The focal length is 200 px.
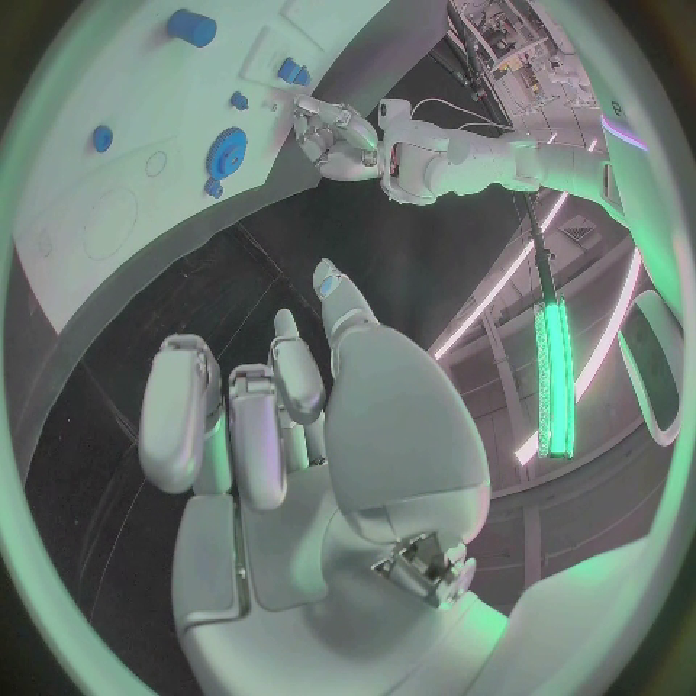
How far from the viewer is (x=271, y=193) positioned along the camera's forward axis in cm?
40.5

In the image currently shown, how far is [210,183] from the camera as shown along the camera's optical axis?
190 mm

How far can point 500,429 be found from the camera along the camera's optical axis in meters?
1.874

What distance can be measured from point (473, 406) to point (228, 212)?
9.754 ft

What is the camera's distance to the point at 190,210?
19.7cm

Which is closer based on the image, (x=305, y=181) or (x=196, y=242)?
(x=196, y=242)

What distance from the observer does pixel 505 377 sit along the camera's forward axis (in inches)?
66.69

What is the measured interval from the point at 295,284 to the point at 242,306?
0.329 m

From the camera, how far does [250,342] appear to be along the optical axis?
792 millimetres

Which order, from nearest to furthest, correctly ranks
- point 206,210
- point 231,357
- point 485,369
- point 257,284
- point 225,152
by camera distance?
point 225,152
point 206,210
point 231,357
point 257,284
point 485,369

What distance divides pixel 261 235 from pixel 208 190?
781 millimetres

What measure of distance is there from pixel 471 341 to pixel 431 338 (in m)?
1.893

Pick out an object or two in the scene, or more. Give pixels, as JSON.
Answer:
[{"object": "green light bar", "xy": [553, 380]}]

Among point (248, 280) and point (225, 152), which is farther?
point (248, 280)

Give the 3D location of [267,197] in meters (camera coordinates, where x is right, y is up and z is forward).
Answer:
(-0.176, 0.288, 0.400)

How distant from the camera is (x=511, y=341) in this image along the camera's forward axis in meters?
2.093

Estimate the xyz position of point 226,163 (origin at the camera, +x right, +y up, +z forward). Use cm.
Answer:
(-14.0, 18.2, 17.6)

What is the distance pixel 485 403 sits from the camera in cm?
216.1
